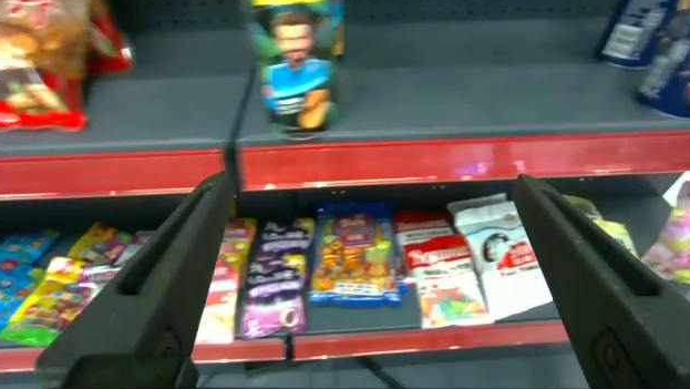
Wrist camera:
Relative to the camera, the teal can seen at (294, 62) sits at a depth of 11 in.
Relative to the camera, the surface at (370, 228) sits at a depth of 29 in.
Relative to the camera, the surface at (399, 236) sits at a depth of 30 in.
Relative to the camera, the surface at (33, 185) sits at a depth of 14 in.
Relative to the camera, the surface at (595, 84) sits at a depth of 16 in.
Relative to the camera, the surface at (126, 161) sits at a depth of 13 in.
